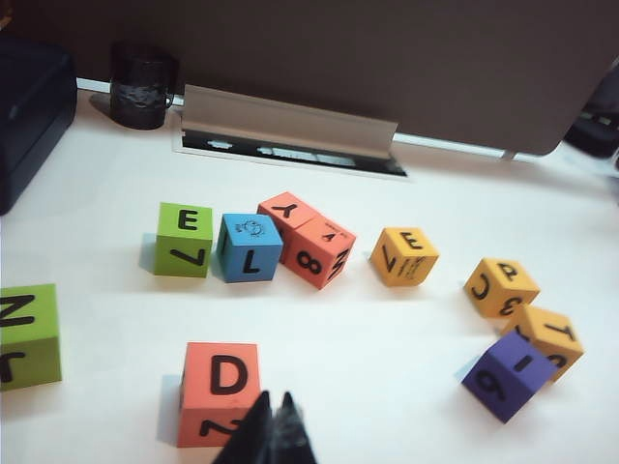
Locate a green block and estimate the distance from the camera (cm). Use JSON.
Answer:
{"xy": [26, 333], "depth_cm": 28.3}

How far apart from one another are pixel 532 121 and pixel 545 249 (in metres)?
0.347

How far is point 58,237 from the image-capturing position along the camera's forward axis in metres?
0.425

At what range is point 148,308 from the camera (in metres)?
0.388

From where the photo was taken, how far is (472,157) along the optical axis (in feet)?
3.035

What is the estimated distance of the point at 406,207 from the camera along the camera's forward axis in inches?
26.41

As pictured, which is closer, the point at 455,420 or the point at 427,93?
the point at 455,420

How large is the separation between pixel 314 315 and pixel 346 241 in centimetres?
8.5

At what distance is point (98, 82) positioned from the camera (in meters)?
0.705

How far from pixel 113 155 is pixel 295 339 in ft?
1.136

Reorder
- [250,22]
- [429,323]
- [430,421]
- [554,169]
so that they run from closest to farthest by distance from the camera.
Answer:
[430,421]
[429,323]
[250,22]
[554,169]

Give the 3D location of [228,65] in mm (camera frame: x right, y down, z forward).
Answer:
(-138, -260, 682)

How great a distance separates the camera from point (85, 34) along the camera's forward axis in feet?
2.005

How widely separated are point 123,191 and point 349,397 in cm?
34.1

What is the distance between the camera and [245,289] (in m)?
0.439

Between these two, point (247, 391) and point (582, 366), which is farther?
point (582, 366)

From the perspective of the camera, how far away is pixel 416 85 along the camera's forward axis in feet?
2.568

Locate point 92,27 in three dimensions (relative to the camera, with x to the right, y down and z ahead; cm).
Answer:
(-31.1, -28.4, 60.7)
